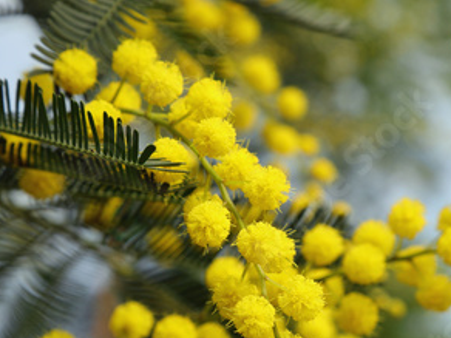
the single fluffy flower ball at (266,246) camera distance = 26.2 cm
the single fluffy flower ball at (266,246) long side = 1.2 cm
